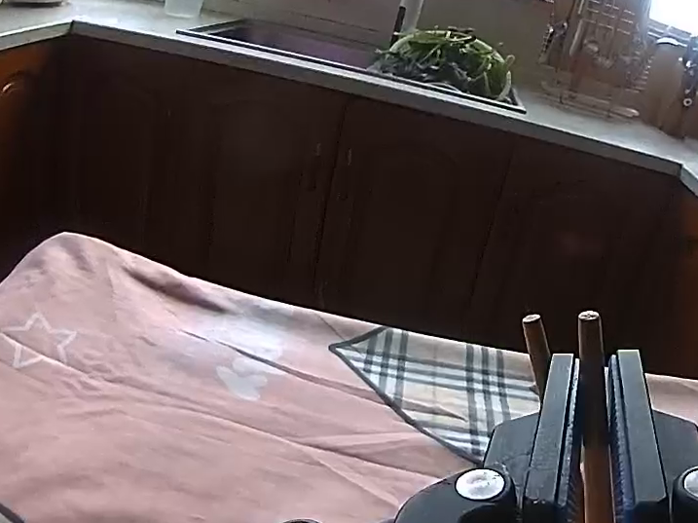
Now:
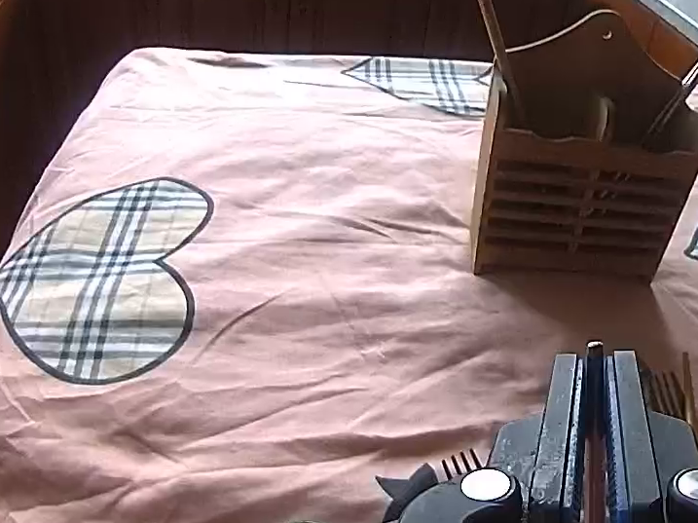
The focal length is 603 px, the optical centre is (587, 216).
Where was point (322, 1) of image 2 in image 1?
[368, 187]
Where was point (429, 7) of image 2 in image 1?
[494, 215]
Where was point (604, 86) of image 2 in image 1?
out of view
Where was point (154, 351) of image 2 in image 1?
out of view
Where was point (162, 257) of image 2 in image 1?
out of view
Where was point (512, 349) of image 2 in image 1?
out of view
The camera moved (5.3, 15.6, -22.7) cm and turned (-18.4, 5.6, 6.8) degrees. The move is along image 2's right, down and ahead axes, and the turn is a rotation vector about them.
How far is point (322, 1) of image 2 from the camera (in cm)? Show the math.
In image 1: (368, 187)
Lens distortion: too large to triangulate
Depth by eye ≈ 129.5 cm
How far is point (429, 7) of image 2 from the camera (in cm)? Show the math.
In image 1: (494, 215)
Lens distortion: too large to triangulate
Depth by eye ≈ 140.6 cm
